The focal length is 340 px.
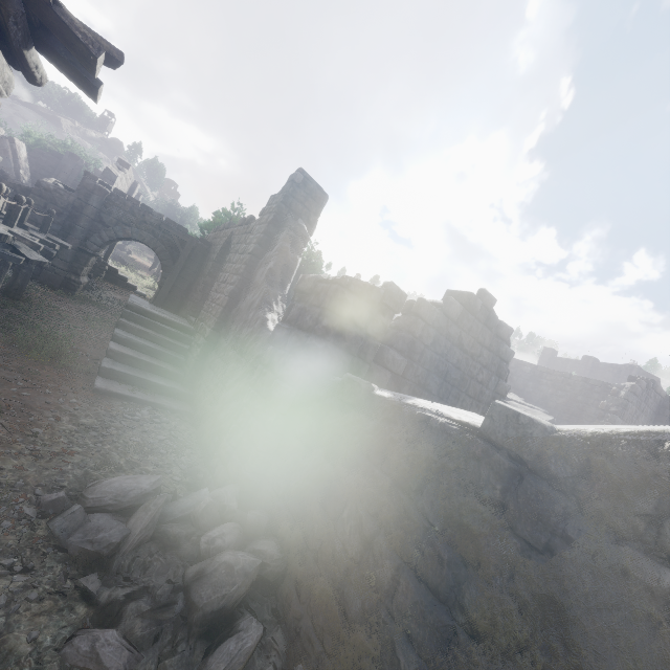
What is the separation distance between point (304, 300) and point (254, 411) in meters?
2.08

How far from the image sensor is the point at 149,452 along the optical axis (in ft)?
20.3

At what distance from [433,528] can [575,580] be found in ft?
3.48

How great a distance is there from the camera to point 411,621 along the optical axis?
113 inches

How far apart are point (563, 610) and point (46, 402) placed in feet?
26.3

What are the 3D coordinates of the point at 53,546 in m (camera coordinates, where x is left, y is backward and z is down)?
(3.15, -3.76, 2.38)

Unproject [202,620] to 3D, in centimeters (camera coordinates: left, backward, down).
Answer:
(131, -331, 282)

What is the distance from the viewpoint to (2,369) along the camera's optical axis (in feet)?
21.6

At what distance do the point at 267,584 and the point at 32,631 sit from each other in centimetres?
226

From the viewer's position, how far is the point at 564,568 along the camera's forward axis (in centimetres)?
229

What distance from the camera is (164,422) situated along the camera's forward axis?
7805 millimetres

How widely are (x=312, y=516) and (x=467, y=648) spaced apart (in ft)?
6.64

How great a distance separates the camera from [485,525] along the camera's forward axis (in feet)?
9.02

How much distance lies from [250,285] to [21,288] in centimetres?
748

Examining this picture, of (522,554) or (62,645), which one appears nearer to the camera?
(522,554)

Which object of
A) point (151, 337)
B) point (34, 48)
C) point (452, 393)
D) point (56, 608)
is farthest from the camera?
point (151, 337)

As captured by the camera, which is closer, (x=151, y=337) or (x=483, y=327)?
(x=483, y=327)

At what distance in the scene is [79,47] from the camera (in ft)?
12.4

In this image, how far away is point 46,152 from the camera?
2775 cm

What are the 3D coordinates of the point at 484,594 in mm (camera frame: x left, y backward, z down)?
(-1144, -2568, 1986)

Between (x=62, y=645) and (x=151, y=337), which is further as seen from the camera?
(x=151, y=337)

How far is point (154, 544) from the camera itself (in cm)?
407

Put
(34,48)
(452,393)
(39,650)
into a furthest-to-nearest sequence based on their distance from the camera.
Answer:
(452,393)
(34,48)
(39,650)
